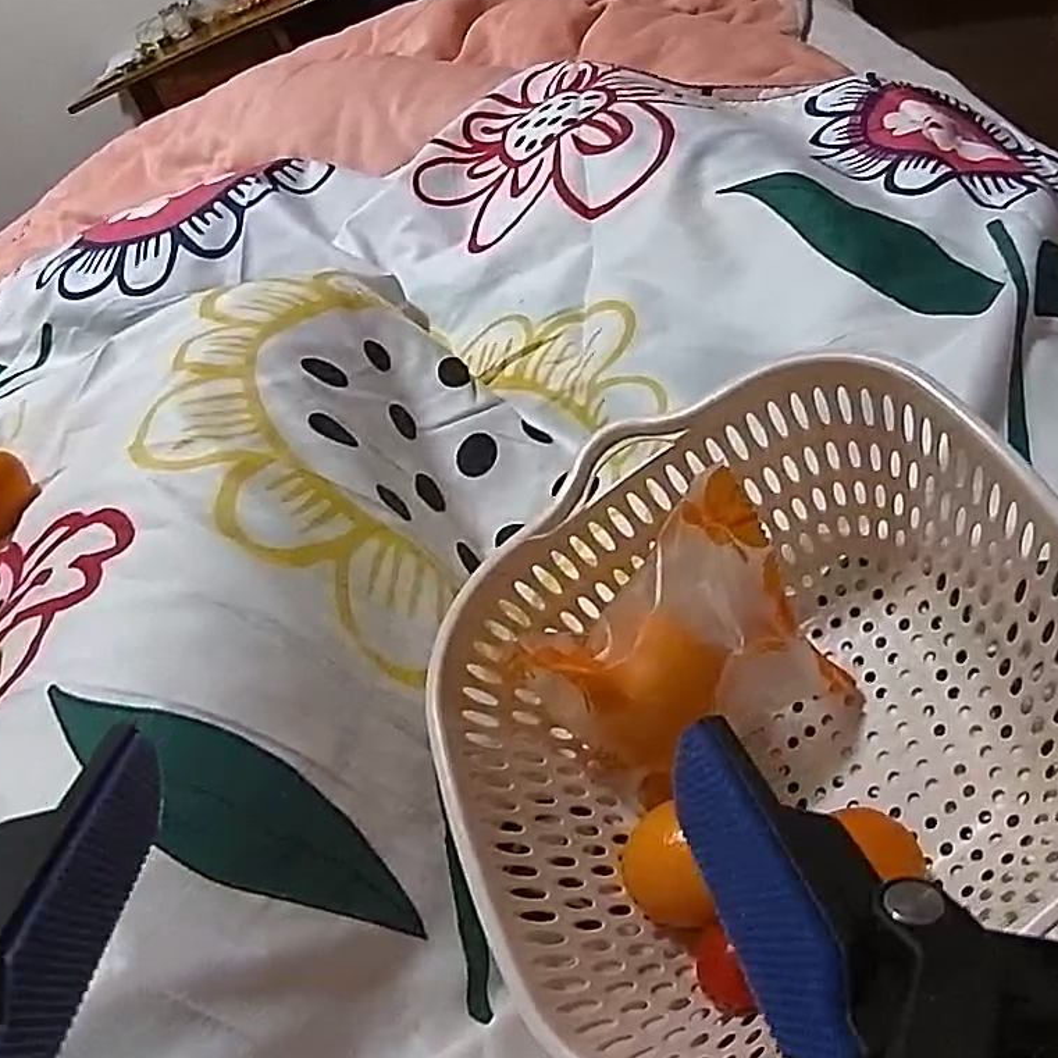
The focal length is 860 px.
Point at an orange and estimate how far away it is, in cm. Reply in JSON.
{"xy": [659, 866], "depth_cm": 21.2}
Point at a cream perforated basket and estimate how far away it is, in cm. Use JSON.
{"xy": [1007, 672], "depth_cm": 19.5}
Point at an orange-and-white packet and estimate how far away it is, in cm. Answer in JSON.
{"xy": [698, 634], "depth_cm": 22.0}
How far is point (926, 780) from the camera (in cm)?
20.1
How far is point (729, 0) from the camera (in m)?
0.953
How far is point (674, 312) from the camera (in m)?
0.361
